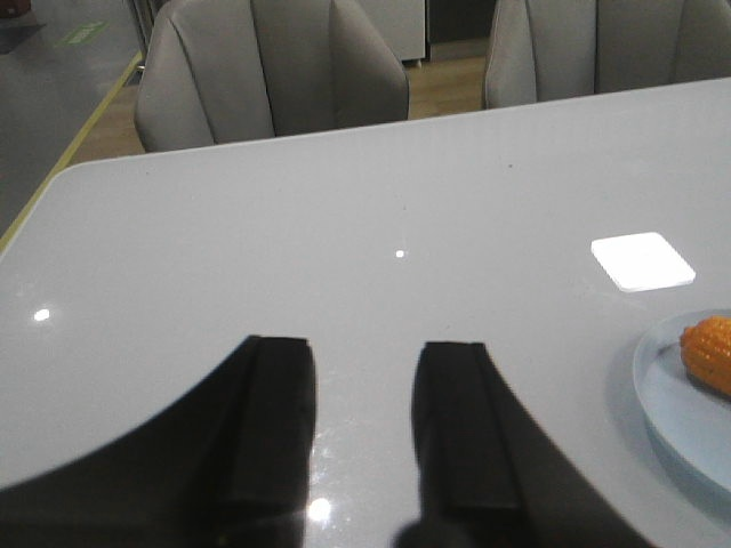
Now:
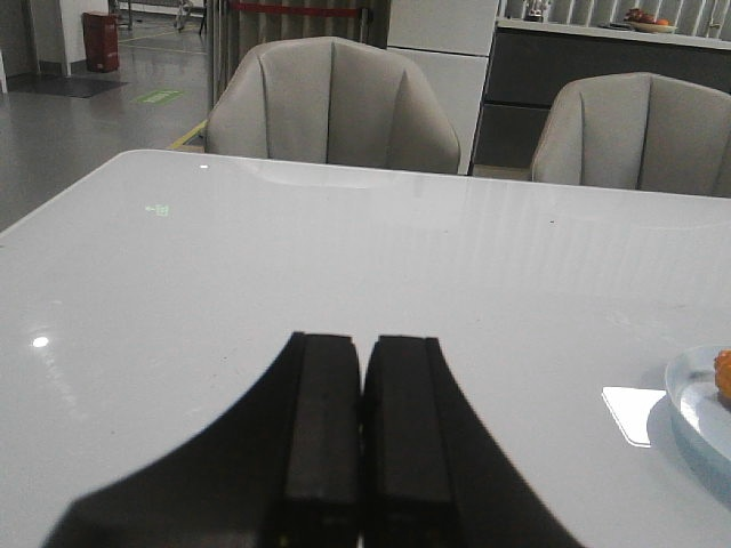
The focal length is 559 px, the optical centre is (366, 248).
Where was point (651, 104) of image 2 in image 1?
out of view
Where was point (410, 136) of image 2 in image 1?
[353, 73]
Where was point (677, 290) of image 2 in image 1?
[642, 233]
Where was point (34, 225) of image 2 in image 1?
out of view
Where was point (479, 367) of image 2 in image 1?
hidden
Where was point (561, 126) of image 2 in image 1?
[508, 32]
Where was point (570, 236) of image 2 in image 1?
[530, 182]
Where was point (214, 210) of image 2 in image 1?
[163, 237]
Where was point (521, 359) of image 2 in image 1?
hidden
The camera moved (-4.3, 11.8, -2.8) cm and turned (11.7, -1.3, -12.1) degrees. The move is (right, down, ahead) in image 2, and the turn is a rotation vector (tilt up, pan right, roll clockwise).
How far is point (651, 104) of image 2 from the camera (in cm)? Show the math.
Same point in image 1: out of view, so can't triangulate
Estimated depth ≈ 108.0 cm
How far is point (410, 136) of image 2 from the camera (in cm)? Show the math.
Same point in image 1: (353, 73)
Lens distortion: small
With the camera's turn undone = (353, 73) rotated by (-11.7, 1.3, 12.1) degrees = (390, 194)
Parallax in y = 194 − 136 = 58 px
Pixels from centre = 194 − 248 = -54 px
Depth = (focal length × move down − pixels from centre × move ahead) ÷ parallax = (559 × 11.8 − (-54) × (-2.8)) ÷ 58 = (6596.2 − 151.2) ÷ 58 = 6445 ÷ 58 = 111.1 cm
